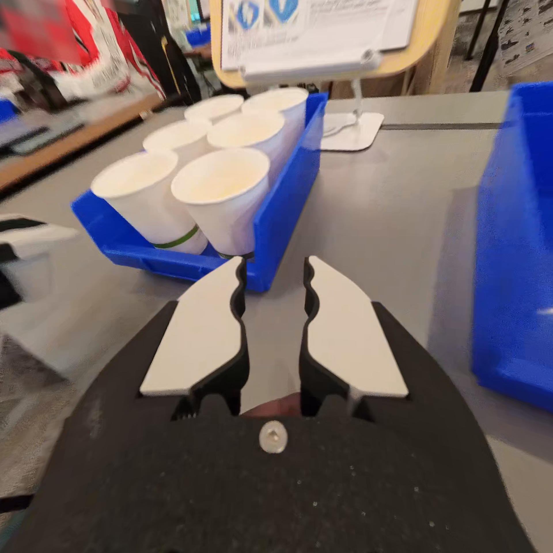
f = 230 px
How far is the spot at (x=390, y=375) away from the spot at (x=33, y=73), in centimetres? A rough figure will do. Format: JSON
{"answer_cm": 136}

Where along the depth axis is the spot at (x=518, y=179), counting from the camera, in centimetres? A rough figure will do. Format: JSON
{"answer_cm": 16}

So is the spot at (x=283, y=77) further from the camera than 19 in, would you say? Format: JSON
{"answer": false}

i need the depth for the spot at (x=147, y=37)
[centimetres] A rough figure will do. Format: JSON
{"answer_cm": 114}

